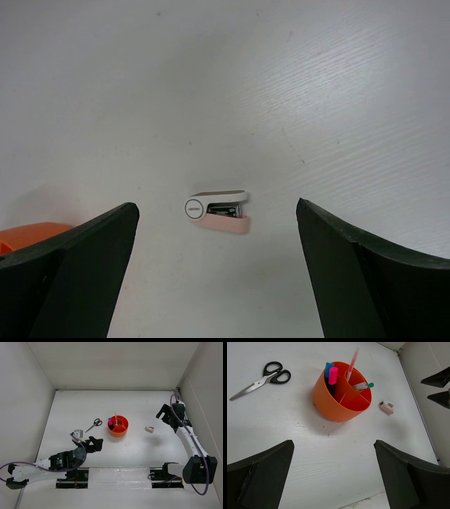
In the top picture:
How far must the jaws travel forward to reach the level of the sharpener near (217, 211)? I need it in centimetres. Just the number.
6.8
